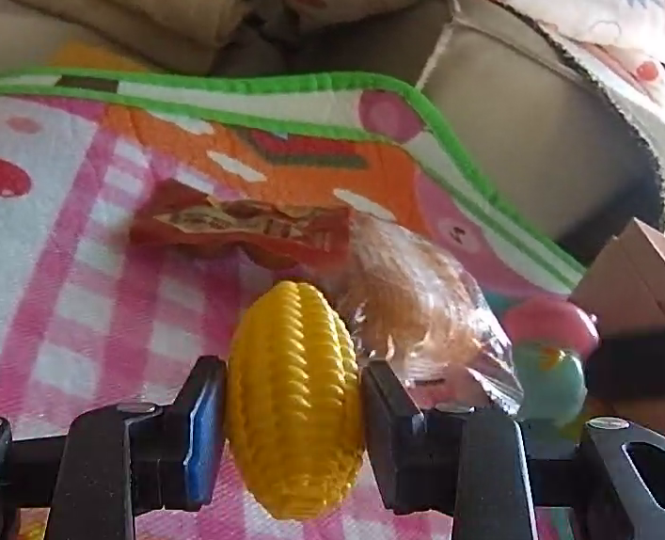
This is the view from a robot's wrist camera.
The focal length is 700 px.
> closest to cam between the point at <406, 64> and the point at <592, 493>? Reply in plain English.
I'd say the point at <592, 493>.
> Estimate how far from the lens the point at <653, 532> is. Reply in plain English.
I'd say 6.9 centimeters.
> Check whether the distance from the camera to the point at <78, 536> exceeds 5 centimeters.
Yes.
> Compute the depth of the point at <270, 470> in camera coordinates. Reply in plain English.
Around 12.5 centimeters.
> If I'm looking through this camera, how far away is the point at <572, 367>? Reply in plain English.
25.9 centimeters, roughly.
